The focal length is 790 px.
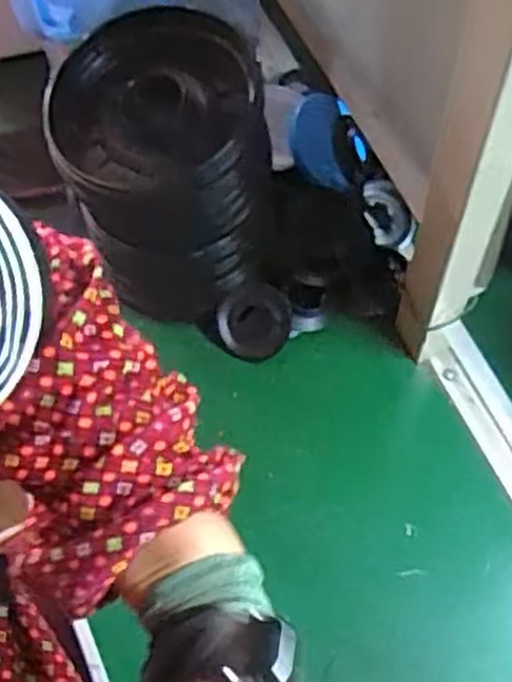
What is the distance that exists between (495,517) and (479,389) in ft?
0.36

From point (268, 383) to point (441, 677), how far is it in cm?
26.4

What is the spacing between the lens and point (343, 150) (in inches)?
28.08

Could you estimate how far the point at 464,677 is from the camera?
52.9 cm

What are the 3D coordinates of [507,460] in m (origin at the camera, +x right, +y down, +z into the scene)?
(0.197, 0.095, 0.608)

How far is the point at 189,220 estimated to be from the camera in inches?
22.36

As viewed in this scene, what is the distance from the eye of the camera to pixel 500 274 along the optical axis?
72.0 centimetres

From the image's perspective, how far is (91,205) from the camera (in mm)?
566

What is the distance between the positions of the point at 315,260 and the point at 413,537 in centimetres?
23.8

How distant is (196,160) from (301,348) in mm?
187

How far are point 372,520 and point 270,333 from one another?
0.17m

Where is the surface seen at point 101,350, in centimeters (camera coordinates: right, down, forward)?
(-7.9, 0.7, 41.5)

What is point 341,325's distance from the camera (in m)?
0.67

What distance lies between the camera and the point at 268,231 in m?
0.67

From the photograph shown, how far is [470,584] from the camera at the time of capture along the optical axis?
56.2cm

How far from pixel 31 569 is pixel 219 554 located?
98 mm

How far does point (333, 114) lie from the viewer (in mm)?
709

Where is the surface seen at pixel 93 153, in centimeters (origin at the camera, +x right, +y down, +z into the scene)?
(-10.8, -12.1, 56.2)
